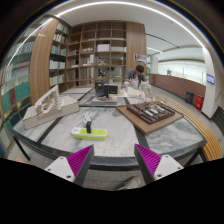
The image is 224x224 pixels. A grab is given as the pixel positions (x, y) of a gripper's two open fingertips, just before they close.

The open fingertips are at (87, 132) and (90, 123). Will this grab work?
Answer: Yes

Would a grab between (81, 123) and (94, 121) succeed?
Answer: No

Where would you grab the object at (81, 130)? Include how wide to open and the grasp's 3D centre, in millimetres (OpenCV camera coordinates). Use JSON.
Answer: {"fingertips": [[84, 127], [95, 127]], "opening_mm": 61, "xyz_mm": [-117, 81, 445]}

